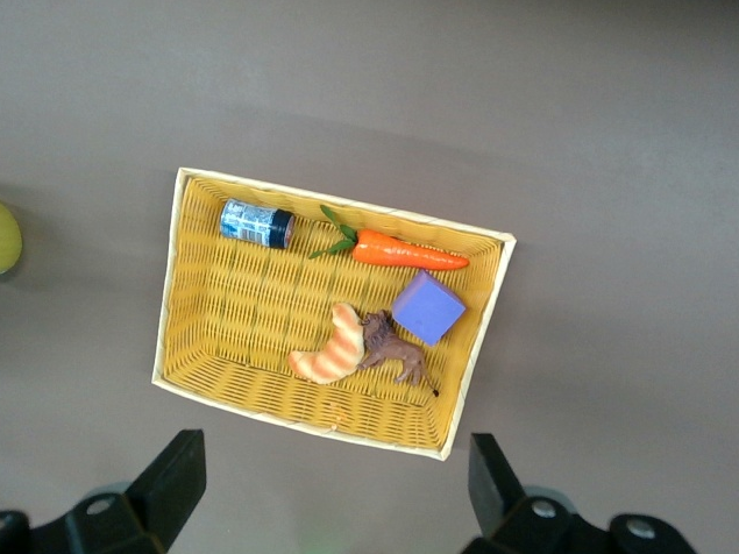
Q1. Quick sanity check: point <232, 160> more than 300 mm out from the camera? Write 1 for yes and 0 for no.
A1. 1

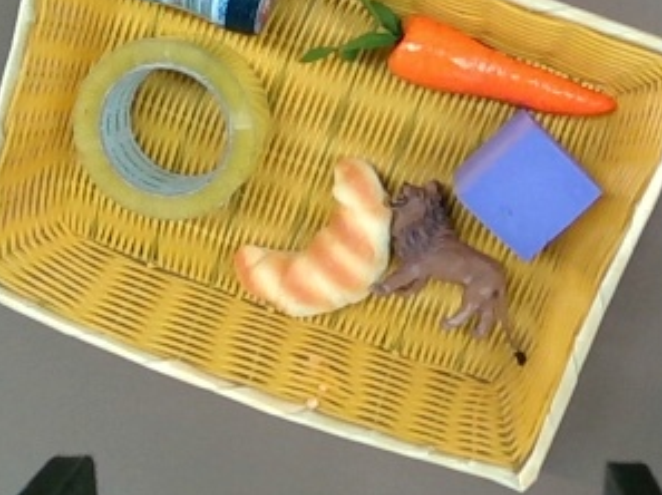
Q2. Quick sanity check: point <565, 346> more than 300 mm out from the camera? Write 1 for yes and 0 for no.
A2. 1

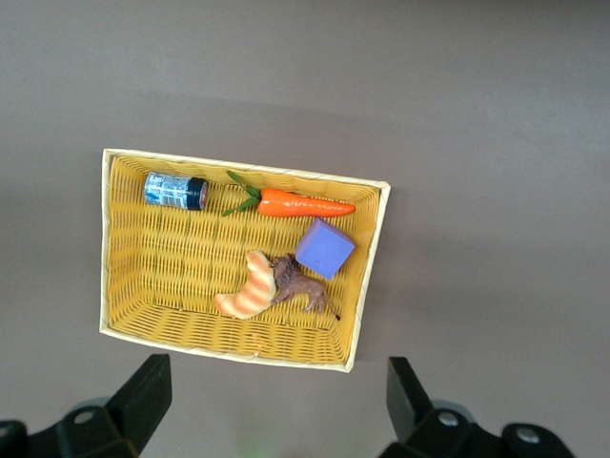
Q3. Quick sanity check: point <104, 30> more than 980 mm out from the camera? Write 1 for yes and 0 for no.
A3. 0

